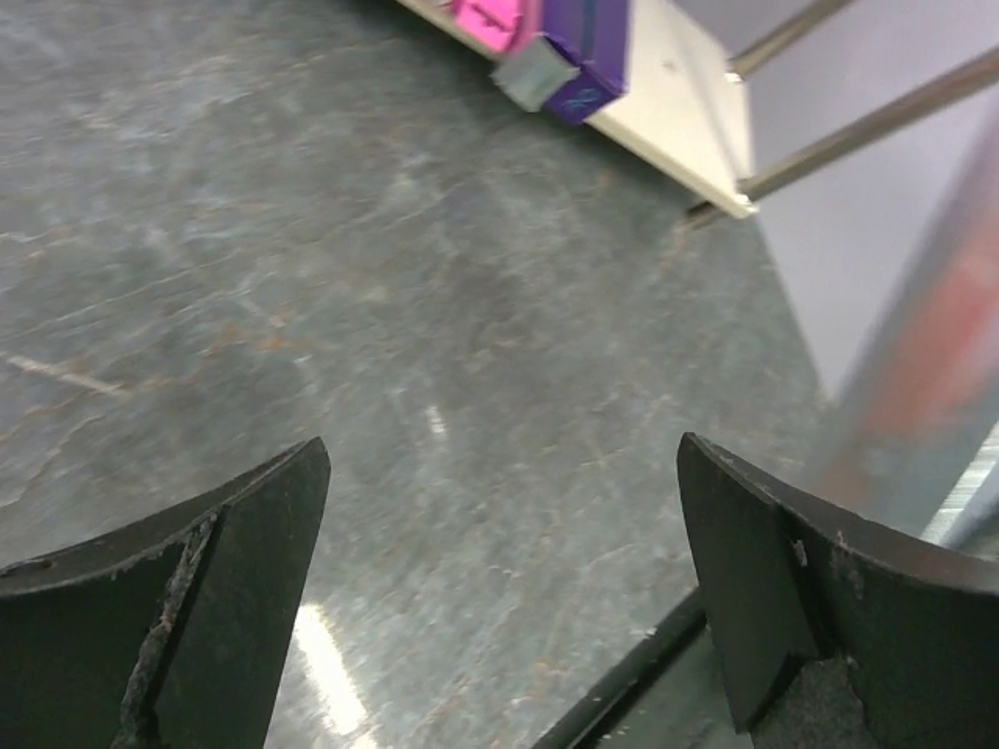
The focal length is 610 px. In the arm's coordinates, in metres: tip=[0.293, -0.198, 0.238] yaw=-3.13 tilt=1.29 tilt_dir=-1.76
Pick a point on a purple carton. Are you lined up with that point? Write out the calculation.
Purple carton: pixel (584, 30)
Where the gripper would land if lowered straight down: (256, 531)
Error right in the image ≈ 0.138 m
Error up in the image ≈ 0.330 m
Image right, in the arm's axes = (cos(yaw), sin(yaw)) = (cos(-3.13), sin(-3.13)) = (-1.000, -0.012)
Image up, in the arm's axes = (-sin(yaw), cos(yaw)) = (0.012, -1.000)
Move = error right · image right + error up · image up = 0.138 · (-1.000, -0.012) + 0.330 · (0.012, -1.000) = (-0.134, -0.332) m
New position = tip + move = (0.293, -0.198) + (-0.134, -0.332) = (0.159, -0.530) m
Distance to move = √((-0.134)² + (-0.332)²) = 0.358 m
Lined up (within 0.02 m)? 0.358 ≥ 0.02, so no
